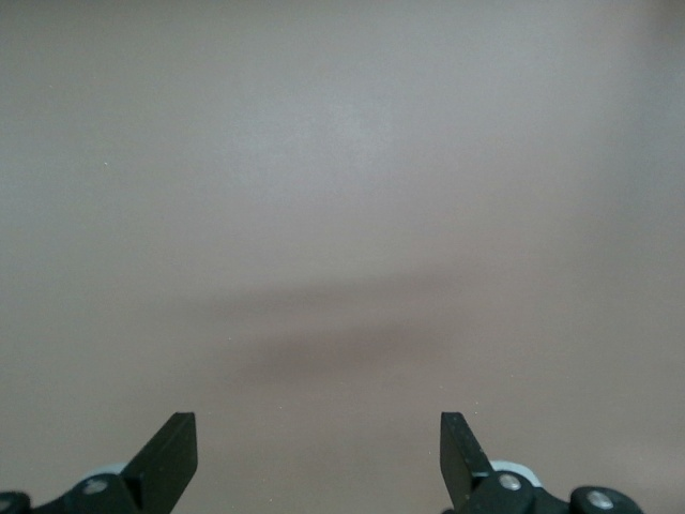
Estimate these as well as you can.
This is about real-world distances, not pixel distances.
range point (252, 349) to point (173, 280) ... 5.7 in
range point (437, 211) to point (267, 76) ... 11.2 in
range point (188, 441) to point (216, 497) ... 22.9 in
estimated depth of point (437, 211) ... 22.4 in
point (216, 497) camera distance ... 24.6 in
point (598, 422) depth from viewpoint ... 25.2 in
